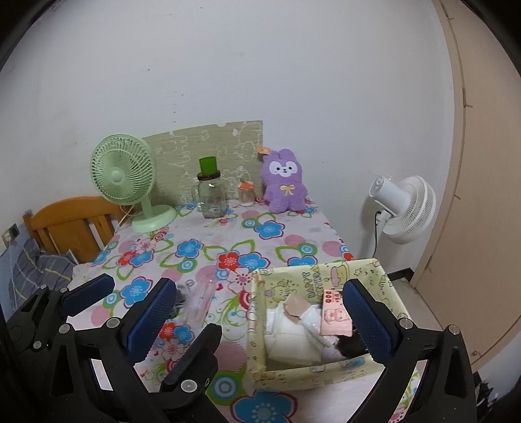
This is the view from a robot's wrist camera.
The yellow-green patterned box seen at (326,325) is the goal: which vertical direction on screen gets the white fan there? down
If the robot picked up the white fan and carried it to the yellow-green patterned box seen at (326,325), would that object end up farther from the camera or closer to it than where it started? closer
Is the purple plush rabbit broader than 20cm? Nope
